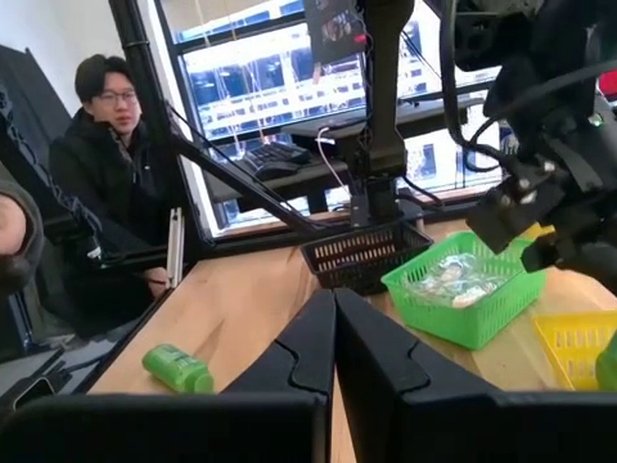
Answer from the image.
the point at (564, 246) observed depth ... 28.8 cm
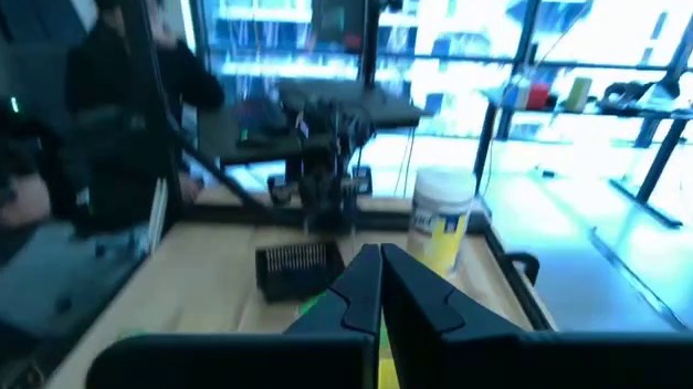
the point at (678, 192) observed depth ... 328.7 cm
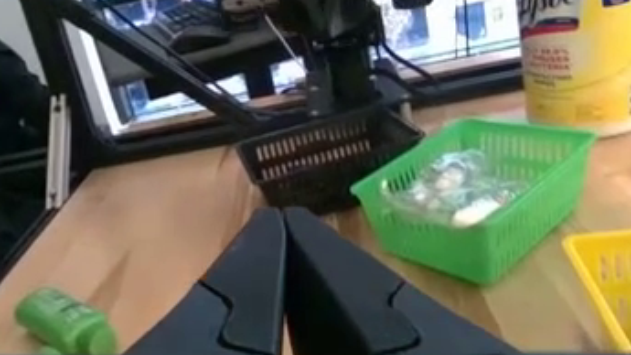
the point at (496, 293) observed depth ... 41.4 cm
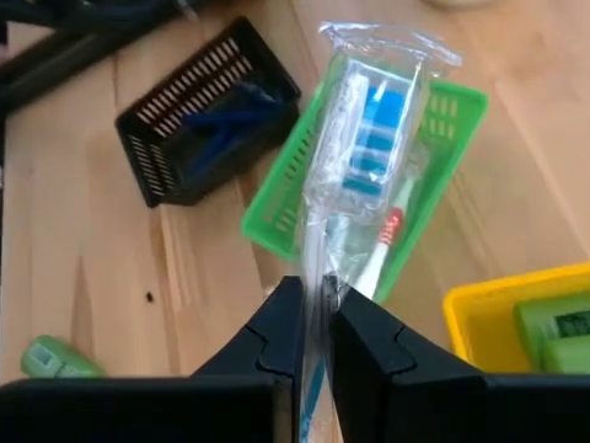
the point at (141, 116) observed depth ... 39.3 cm
